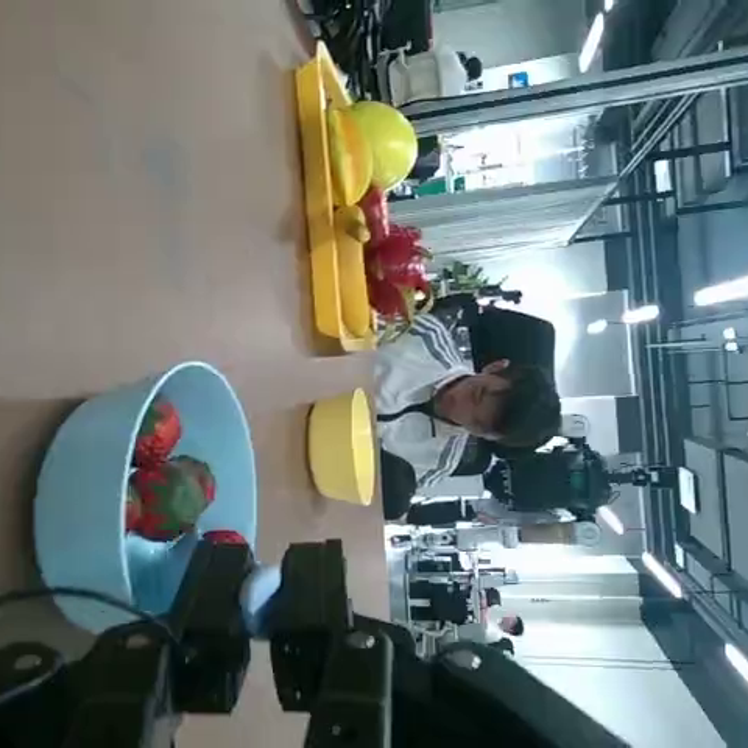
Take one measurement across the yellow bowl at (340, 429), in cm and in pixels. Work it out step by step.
Real size: about 10.1 cm
Edge pixels: (338, 395), (343, 500)
Apparent size = sqrt((343 - 338)^2 + (500 - 395)^2) = 105 px
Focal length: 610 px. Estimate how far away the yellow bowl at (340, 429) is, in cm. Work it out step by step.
Depth = focal length * real size / apparent size = 610 * 10.1 / 105 = 58.7 cm
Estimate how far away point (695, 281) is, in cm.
613.2
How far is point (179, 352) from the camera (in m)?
0.343
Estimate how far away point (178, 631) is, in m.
0.107
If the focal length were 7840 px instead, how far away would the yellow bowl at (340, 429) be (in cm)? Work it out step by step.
Depth = focal length * real size / apparent size = 7840 * 10.1 / 105 = 754.1 cm
